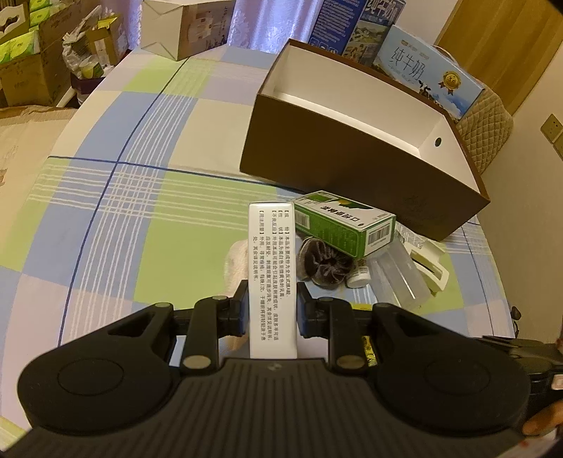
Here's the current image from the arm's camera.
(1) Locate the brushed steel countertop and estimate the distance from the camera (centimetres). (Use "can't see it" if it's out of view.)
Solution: can't see it
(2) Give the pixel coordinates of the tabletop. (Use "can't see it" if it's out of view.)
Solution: <141, 211>
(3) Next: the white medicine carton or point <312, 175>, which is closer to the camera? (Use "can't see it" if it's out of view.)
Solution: the white medicine carton
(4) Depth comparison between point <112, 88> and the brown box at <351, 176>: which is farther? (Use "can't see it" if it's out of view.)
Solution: point <112, 88>
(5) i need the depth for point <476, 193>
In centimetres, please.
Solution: 27.2 centimeters
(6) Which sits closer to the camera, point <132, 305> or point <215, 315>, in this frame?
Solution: point <215, 315>
